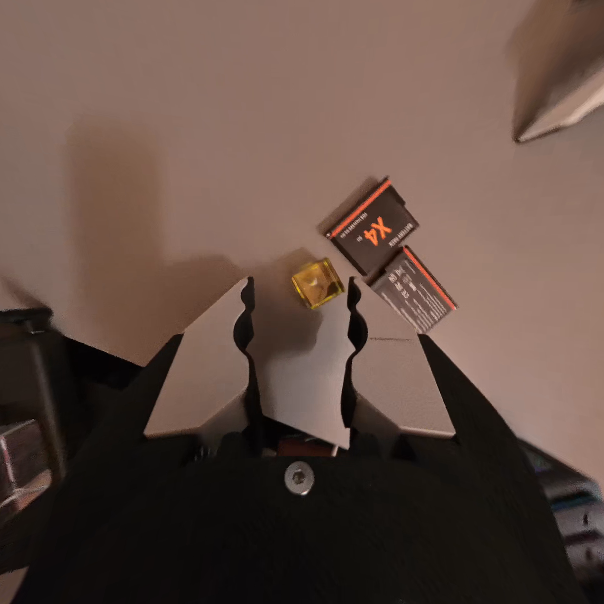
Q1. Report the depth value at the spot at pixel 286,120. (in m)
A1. 0.17 m

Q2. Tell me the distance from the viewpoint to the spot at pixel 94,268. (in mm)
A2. 163 mm

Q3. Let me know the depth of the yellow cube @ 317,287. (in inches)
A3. 6 in

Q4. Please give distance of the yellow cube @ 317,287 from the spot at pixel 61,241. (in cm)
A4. 17 cm

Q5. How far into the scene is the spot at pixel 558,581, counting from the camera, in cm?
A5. 4 cm

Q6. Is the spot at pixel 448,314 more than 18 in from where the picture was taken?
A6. no

